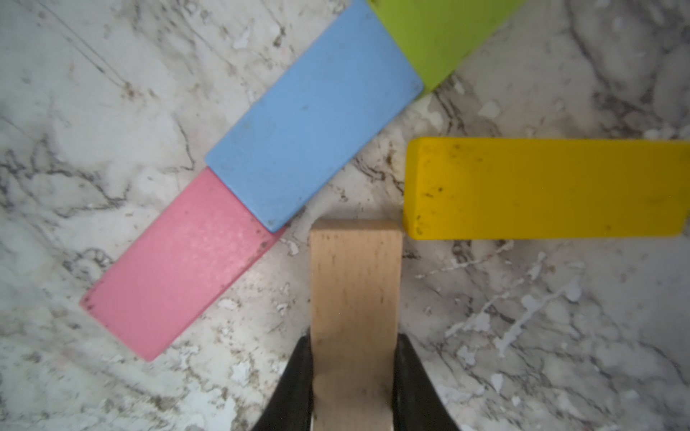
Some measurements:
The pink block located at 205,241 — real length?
2.3 inches or so.

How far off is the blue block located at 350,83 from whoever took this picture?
I'd say 2.6 inches.

